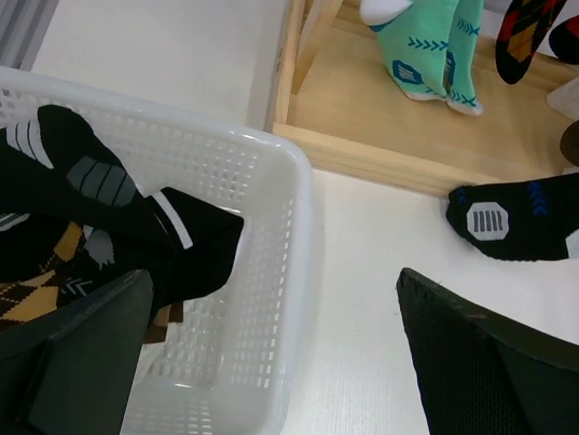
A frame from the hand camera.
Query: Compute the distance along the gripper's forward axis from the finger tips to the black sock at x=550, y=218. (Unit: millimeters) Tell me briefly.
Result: Close to 186 millimetres.
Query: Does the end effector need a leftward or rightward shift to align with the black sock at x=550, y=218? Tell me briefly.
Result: The black sock at x=550, y=218? right.
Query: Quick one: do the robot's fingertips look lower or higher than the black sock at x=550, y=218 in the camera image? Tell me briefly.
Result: The robot's fingertips are lower in the camera image.
